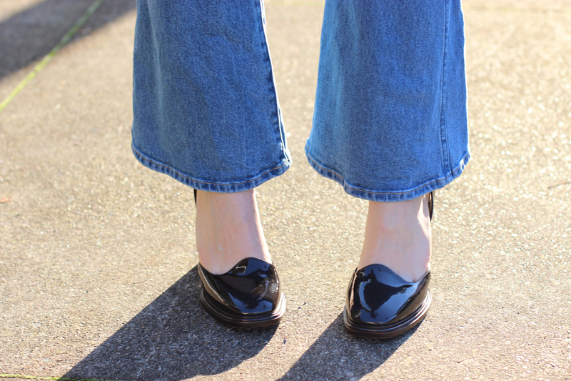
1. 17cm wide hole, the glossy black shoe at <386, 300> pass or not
yep
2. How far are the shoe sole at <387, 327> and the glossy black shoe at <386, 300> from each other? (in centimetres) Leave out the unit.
3.1
